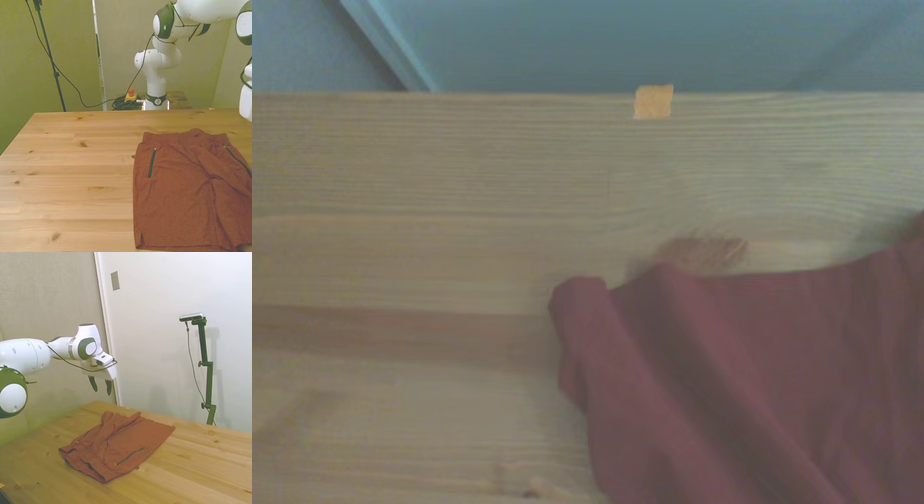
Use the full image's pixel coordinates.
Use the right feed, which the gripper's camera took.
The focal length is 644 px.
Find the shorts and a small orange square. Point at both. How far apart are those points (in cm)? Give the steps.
Shorts: at (745, 390), depth ≈ 30.7 cm
Small orange square: at (654, 103), depth ≈ 36.9 cm
Gap across the image ≈ 15.5 cm
Depth gap = 36.9 - 30.7 = 6.2 cm
Straight-line distance = sqrt(gap across the image^2 + depth gap^2) = sqrt(15.5^2 + 6.2^2) = 16.7 cm
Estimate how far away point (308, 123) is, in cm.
39.4
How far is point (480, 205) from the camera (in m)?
0.367
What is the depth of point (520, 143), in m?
0.374
